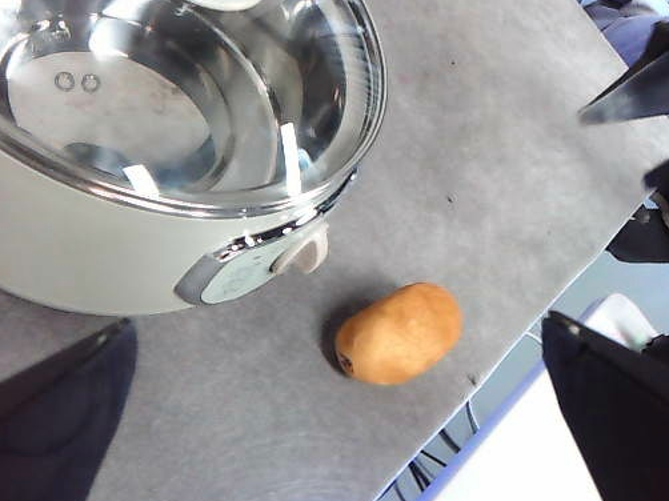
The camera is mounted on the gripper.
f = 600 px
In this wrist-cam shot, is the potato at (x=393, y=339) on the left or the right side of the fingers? right
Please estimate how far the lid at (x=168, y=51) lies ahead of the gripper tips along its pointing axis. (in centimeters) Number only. 30.0
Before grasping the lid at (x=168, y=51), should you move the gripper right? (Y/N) N
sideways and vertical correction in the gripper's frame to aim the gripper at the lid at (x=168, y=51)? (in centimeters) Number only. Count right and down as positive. -11.4, -3.1
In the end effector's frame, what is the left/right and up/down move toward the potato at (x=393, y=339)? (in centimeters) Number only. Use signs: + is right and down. 3.5, 14.3
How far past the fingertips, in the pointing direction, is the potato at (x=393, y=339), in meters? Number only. 0.225
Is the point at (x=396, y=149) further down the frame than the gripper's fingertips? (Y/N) N
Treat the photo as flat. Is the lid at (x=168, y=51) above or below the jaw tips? above
